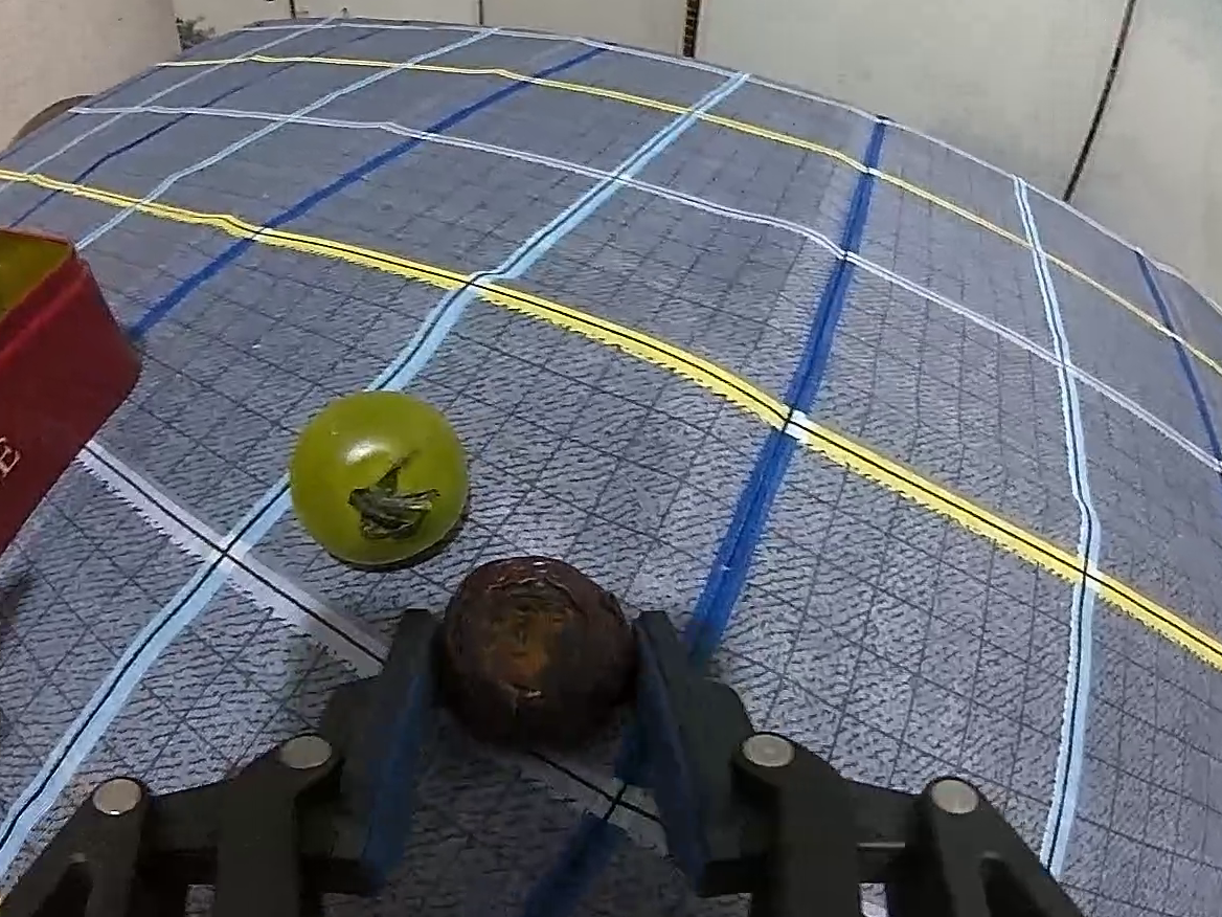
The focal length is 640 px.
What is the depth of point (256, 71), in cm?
40.2
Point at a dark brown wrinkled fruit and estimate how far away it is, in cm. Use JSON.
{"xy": [539, 649], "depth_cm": 10.5}
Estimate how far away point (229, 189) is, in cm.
26.0
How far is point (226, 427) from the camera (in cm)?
16.5
